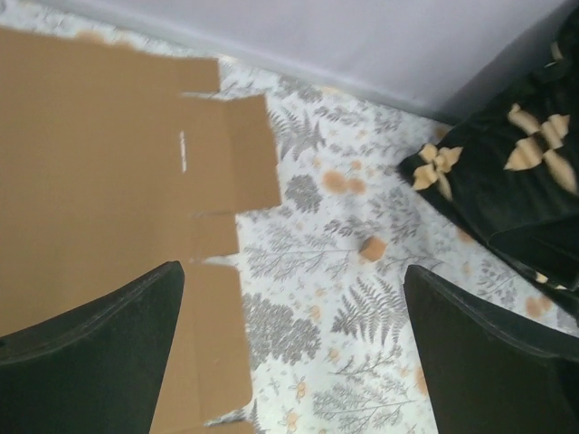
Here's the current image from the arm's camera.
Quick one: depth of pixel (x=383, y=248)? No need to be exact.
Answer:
about 56 cm
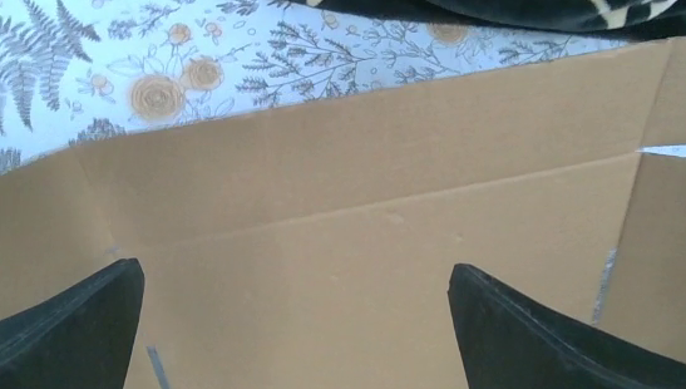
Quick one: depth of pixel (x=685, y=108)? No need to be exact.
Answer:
about 26 cm
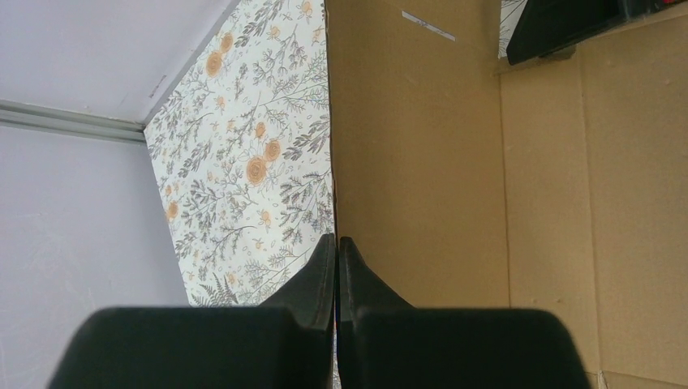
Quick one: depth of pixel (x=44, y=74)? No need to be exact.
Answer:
about 53 cm
